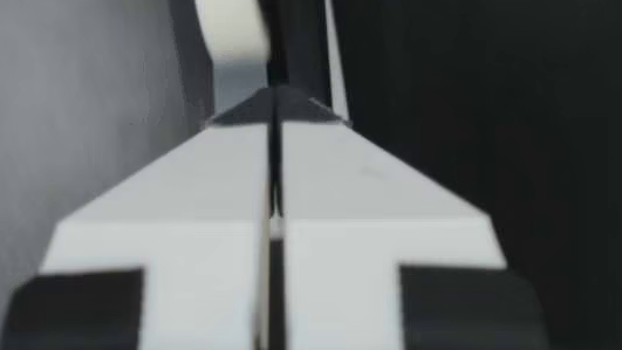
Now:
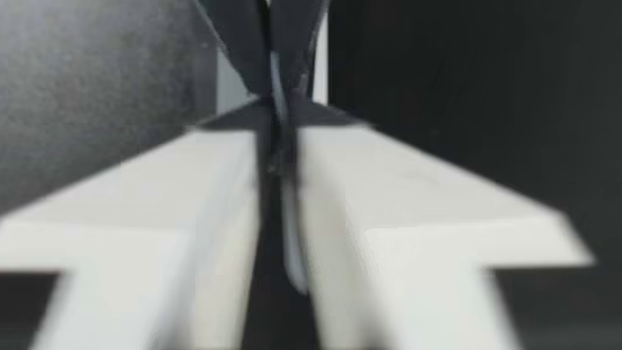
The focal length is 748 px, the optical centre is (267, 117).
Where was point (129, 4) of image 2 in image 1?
[117, 93]
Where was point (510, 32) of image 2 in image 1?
[552, 60]
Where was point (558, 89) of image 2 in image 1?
out of view
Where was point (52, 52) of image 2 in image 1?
[36, 159]
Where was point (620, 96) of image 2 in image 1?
out of view
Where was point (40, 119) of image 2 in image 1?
[28, 239]
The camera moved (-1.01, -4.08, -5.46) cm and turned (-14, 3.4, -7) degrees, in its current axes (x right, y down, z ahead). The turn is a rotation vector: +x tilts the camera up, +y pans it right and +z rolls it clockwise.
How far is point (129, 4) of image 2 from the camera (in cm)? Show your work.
Match in image 1: (117, 93)
Lens distortion: small
With the camera's turn undone = (117, 93) rotated by (14, -3.4, 7) degrees = (79, -119)
Disparity in y = -119 - 4 = -123 px
Pixels from centre = -119 - 117 = -236 px
Depth = (focal length * move down - pixels from centre * move ahead) / disparity = (748 * (-4.08) - (-236) * (-5.46)) / (-123) = (-3051.84 - 1288.56) / (-123) = -4340.4 / (-123) = 35.3 cm
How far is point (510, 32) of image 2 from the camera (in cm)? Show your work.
Match in image 1: (552, 60)
Lens distortion: small
With the camera's turn undone = (552, 60) rotated by (14, -3.4, 7) degrees = (530, -93)
Disparity in y = -93 - 32 = -125 px
Pixels from centre = -93 - 117 = -210 px
Depth = (focal length * move down - pixels from centre * move ahead) / disparity = (748 * (-4.08) - (-210) * (-5.46)) / (-125) = (-3051.84 - 1146.6) / (-125) = -4198.44 / (-125) = 33.6 cm
